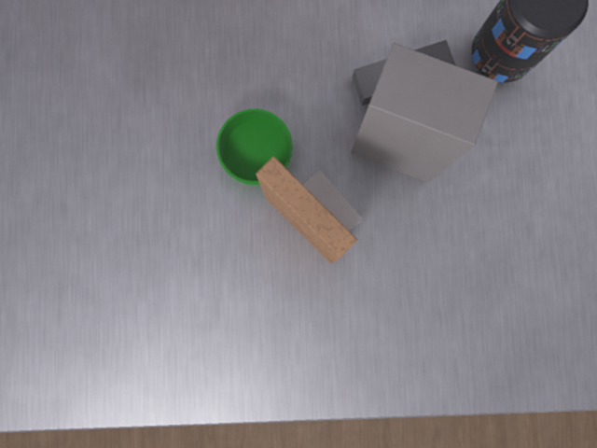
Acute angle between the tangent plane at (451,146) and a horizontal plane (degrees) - 90°
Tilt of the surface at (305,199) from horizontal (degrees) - 0°
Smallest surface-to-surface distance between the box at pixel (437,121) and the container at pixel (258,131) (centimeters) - 5.8 cm
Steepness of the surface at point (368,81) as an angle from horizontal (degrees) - 0°
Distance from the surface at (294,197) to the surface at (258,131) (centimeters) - 17.0 cm
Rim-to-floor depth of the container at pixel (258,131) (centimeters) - 2.6 cm
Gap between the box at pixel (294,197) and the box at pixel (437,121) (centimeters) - 7.4 cm
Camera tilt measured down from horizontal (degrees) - 84°
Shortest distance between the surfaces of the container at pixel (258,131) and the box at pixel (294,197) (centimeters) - 0.5 cm
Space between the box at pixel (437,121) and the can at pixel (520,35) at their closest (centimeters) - 7.2 cm
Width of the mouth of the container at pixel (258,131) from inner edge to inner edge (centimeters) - 6.8 cm
